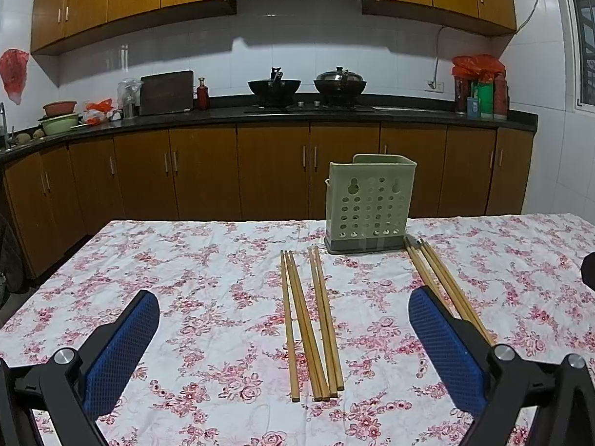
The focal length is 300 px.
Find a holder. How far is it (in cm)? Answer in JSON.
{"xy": [365, 205], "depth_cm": 44.1}
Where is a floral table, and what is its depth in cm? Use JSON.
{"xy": [198, 278], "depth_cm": 40.6}
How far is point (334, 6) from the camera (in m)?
1.782
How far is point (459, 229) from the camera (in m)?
0.533
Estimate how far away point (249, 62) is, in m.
1.931
